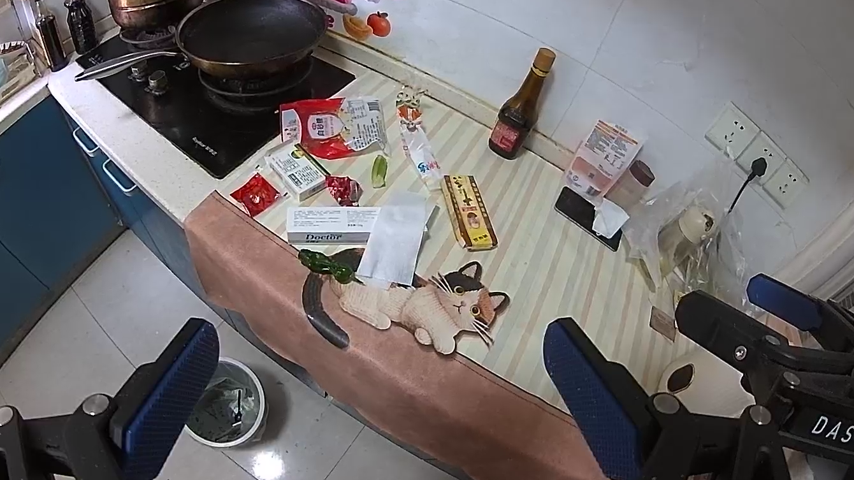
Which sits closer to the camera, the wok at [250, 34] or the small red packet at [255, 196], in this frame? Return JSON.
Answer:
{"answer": "small red packet"}
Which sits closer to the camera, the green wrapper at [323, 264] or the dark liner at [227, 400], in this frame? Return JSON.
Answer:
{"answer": "green wrapper"}
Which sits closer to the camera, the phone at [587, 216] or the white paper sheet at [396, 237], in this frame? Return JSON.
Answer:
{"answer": "white paper sheet"}
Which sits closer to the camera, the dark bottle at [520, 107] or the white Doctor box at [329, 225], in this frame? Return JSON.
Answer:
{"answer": "white Doctor box"}
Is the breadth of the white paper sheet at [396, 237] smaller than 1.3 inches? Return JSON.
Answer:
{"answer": false}
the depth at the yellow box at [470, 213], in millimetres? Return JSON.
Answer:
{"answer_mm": 646}
